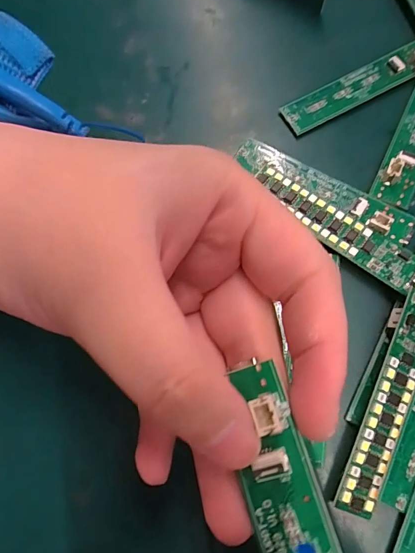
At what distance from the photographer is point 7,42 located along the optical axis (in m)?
0.114

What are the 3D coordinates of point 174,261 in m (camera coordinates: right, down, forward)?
(-0.008, -0.004, 0.098)

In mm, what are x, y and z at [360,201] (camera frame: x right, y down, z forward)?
(65, -32, 167)

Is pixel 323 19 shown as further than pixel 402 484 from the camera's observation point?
Yes

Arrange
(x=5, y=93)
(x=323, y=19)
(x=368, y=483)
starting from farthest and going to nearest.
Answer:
(x=323, y=19), (x=368, y=483), (x=5, y=93)

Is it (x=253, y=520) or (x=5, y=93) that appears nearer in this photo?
(x=253, y=520)

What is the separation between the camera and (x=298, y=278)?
96mm

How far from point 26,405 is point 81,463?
1.16 inches

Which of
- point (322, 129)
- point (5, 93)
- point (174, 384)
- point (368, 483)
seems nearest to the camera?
point (174, 384)

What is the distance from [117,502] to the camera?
0.450ft

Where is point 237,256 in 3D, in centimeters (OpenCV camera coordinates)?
(0.8, -0.5, 10.2)

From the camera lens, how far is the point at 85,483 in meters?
0.140

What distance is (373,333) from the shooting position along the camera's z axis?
0.515ft

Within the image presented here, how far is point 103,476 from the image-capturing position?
13.9 centimetres

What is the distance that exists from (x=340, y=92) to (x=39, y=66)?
137 mm

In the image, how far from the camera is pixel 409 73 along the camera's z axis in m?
0.190

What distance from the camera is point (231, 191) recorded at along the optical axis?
9.6cm

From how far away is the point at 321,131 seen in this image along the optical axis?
7.36 inches

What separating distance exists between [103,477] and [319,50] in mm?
225

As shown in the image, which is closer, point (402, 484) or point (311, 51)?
point (402, 484)

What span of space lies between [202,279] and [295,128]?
113mm

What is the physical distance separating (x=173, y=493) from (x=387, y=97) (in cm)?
20.0

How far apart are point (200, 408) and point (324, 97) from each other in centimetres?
16.8
